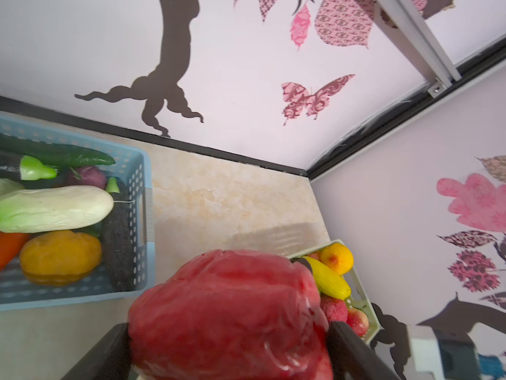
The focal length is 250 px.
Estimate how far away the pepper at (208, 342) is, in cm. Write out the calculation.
Actual span ≈ 6.9 cm
Edge pixels: (131, 351), (325, 330)
Span in pixels = √((325 - 131)² + (351 - 330)²) = 195 px
Depth = focal length × actual span / span in pixels = 250 × 6.9 / 195 = 8.8 cm
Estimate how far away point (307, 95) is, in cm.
59.7
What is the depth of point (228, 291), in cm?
8.5
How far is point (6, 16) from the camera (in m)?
0.32
